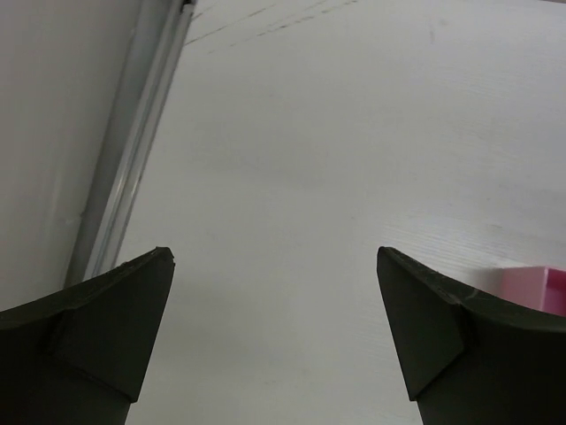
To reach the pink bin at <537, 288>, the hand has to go right.
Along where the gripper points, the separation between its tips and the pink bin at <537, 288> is 5 cm.
